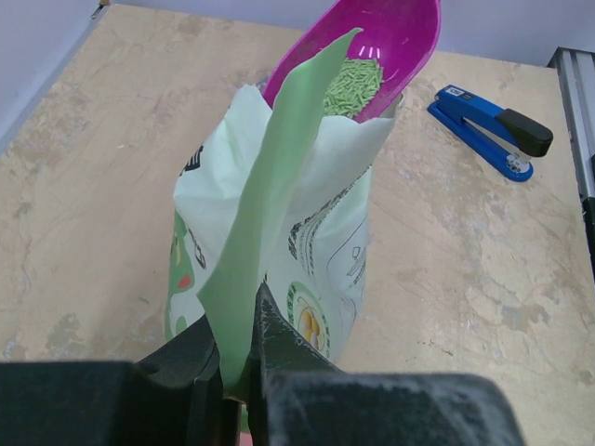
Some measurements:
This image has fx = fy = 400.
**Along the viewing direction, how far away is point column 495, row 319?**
41.0 centimetres

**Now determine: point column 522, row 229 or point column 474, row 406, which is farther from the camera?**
Point column 522, row 229

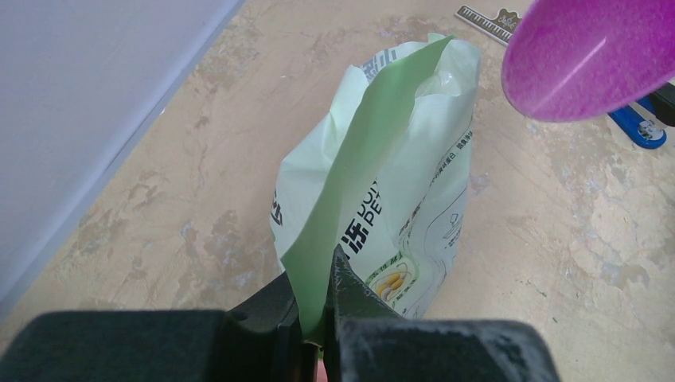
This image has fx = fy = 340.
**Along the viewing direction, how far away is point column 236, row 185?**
44.4 centimetres

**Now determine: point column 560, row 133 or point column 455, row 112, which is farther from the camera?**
Point column 560, row 133

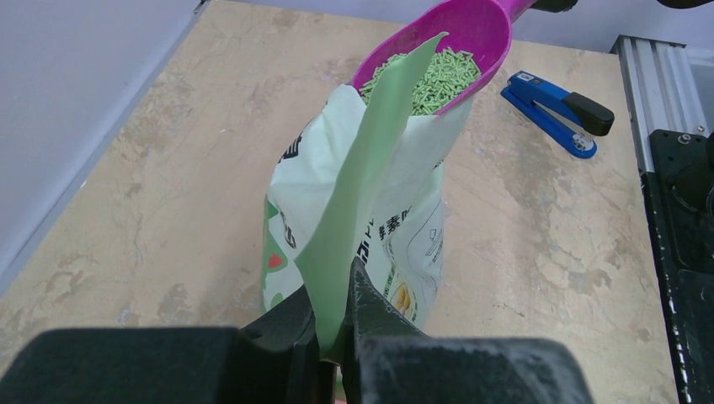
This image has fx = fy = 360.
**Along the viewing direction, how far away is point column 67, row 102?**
45.8 centimetres

